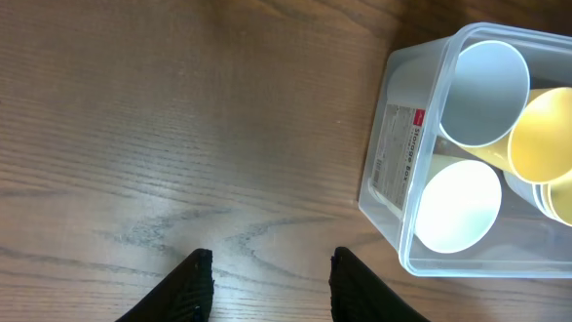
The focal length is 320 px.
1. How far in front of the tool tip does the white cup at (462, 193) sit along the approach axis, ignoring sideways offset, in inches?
Approximately 5.2 inches.
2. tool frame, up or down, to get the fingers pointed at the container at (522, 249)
Down.
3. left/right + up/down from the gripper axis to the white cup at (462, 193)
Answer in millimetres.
153 millimetres right / 63 millimetres down.
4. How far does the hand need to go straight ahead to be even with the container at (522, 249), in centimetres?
Approximately 22.7 centimetres.
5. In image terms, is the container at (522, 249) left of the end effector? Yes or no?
No.
